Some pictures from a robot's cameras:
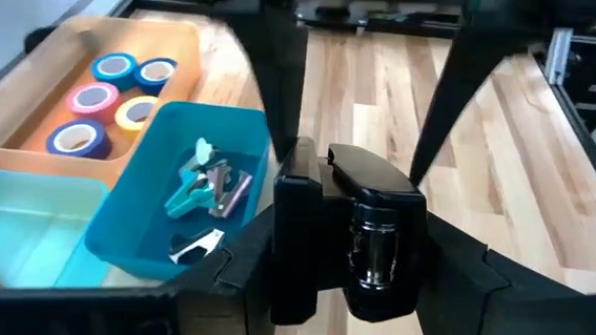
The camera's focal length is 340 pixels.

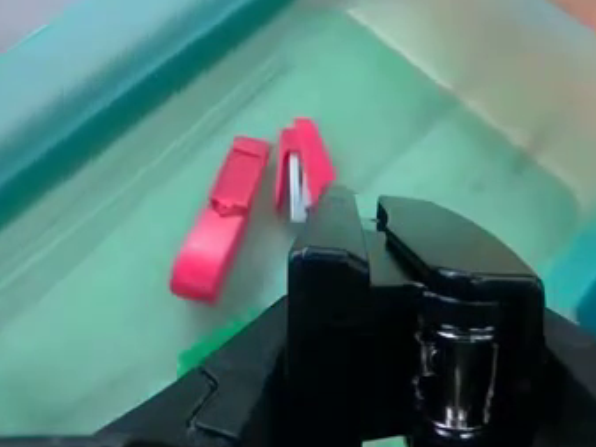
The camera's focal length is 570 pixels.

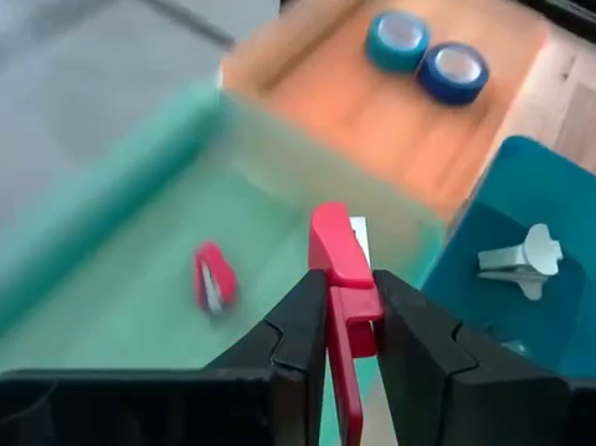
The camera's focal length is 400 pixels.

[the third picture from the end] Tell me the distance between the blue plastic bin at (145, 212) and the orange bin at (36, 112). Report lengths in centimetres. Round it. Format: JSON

{"value_cm": 23}

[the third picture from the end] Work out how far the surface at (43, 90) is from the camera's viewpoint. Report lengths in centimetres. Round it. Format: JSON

{"value_cm": 45}

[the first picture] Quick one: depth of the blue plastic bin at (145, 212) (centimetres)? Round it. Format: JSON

{"value_cm": 36}

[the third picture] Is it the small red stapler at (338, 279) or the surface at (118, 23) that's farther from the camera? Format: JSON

{"value": "surface at (118, 23)"}

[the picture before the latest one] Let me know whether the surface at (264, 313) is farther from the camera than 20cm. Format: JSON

{"value": false}

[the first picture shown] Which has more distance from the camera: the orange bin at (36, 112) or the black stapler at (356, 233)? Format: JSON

{"value": "orange bin"}

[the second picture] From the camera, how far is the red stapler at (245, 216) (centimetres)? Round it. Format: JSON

{"value_cm": 23}

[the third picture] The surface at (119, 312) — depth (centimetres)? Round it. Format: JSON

{"value_cm": 25}

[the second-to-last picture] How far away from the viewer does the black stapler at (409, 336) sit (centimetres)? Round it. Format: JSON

{"value_cm": 8}

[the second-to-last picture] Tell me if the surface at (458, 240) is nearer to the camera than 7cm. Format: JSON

{"value": false}

